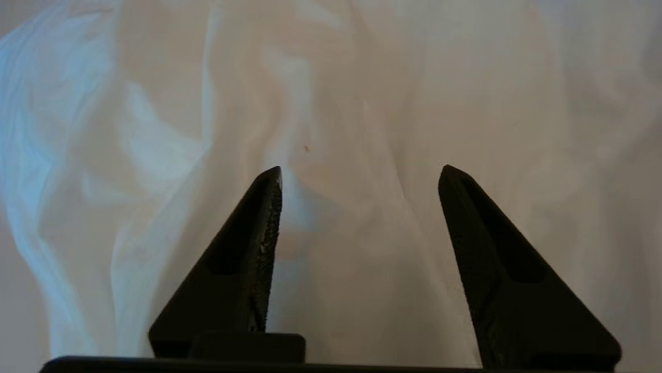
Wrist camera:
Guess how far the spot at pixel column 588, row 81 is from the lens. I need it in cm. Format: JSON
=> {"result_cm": 17.7}
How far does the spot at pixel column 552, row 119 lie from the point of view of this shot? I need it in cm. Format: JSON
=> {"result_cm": 18.0}
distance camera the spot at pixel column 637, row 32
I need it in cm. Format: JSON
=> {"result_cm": 17.5}
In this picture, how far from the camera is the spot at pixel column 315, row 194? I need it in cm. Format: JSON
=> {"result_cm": 19.7}
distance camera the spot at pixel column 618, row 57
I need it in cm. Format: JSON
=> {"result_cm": 17.6}
